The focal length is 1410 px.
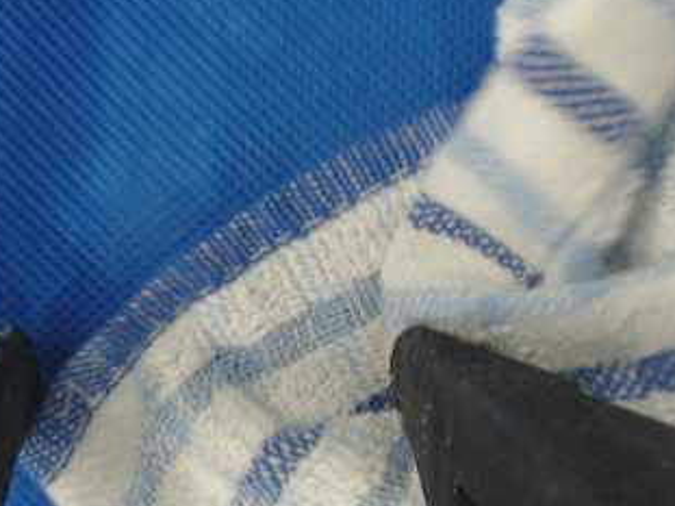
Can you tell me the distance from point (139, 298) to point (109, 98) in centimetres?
2.4

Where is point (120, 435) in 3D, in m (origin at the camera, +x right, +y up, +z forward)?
(-0.026, -0.022, 0.169)

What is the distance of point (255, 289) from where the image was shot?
166 millimetres

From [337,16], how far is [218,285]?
0.04 meters

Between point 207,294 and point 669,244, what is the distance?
5.6 centimetres

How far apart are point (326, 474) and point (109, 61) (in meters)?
0.06

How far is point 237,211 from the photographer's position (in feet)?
0.56

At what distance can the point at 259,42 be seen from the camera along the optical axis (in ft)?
0.55

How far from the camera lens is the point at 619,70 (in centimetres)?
16.8

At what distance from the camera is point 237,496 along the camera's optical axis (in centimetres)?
16.6

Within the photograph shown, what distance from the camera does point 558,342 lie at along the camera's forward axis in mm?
169

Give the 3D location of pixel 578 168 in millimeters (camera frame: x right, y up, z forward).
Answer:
(28, 10, 169)

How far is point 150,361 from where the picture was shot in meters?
0.17

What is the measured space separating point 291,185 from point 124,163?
0.02 metres

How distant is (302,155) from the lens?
0.17 meters

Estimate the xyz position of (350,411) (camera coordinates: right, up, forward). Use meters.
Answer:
(0.002, -0.020, 0.176)

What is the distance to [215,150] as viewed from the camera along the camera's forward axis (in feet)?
0.56
